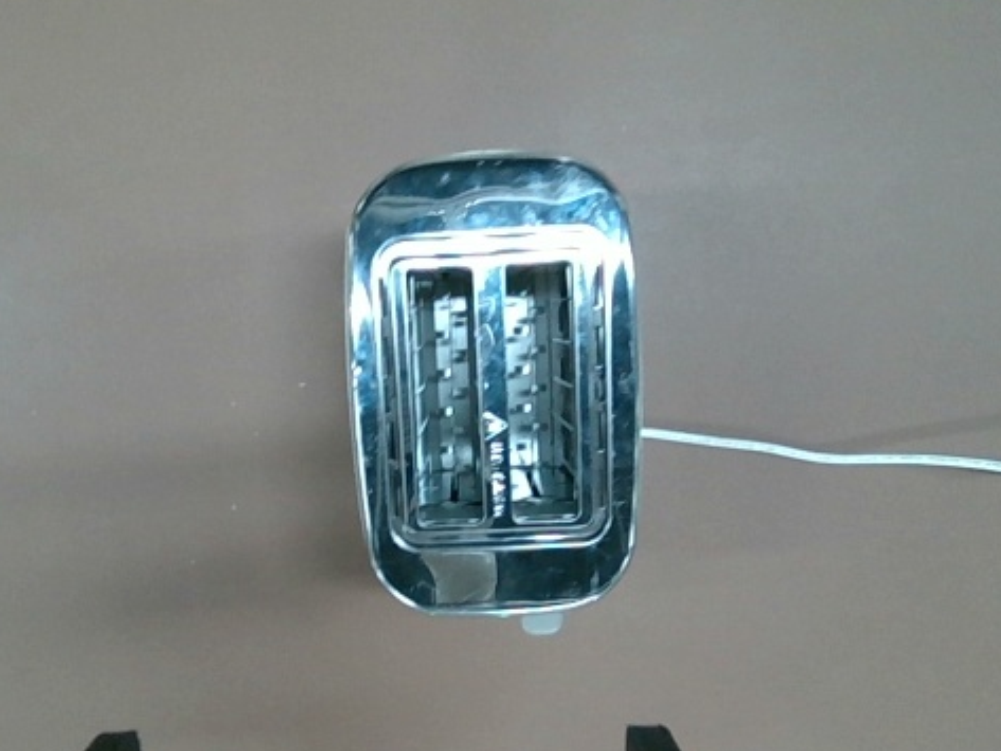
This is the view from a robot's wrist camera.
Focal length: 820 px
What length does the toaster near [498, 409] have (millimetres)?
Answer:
Around 247 mm.
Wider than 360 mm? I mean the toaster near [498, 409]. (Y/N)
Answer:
N.
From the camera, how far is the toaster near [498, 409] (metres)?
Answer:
Around 0.439 m.
